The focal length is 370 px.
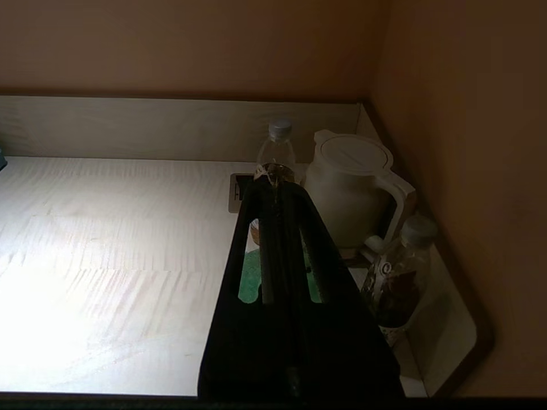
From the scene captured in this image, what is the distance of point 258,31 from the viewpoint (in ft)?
2.255

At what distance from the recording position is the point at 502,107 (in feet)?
1.255

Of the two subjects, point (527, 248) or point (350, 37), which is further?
point (350, 37)

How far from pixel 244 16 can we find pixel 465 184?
48.0 centimetres

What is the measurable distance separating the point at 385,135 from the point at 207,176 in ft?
1.236

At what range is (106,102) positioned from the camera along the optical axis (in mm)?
742

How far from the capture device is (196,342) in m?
0.508

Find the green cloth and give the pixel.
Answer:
(250, 277)

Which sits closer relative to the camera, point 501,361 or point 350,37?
point 501,361

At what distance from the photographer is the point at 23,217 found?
667 mm

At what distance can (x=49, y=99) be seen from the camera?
2.401 feet

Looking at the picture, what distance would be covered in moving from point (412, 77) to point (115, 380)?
0.606 m

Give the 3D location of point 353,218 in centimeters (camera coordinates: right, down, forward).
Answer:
(11.9, 2.1, 56.6)

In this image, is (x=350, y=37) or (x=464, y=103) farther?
(x=350, y=37)

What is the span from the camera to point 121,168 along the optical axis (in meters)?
0.806

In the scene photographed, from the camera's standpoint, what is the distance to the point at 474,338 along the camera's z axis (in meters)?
0.390

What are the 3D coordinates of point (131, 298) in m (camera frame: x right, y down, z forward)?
(-0.222, 0.146, 0.554)

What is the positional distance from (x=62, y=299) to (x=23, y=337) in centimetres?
7.1
